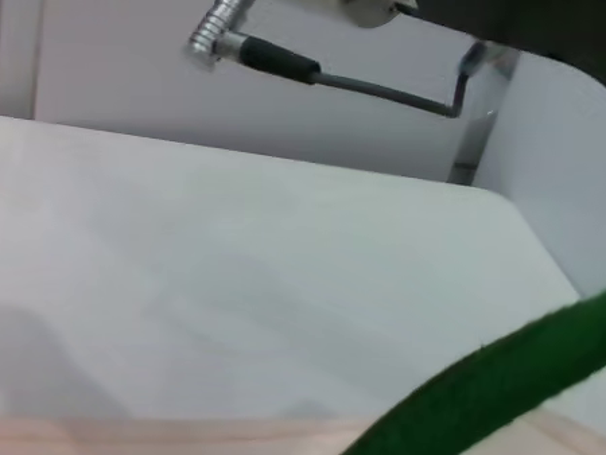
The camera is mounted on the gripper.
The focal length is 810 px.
What's the distance to the surface at (348, 312) from the camera position? 0.511 m
Which is the closer of the two, the surface at (517, 290) or the surface at (24, 308)? the surface at (24, 308)
Depth-wise, the surface at (24, 407) or the surface at (244, 350): which comes first? the surface at (24, 407)
At what distance from the camera does the surface at (178, 287) appear? 0.495 m
Using depth, how far is the surface at (570, 111) from the surface at (244, 350)? 0.354 m
Is the surface at (570, 111) nearer than 0.4 m to the camera or not? Write 1 for yes and 0 for no. 0
How far is the surface at (348, 312) from the surface at (24, 407)? 0.203 m
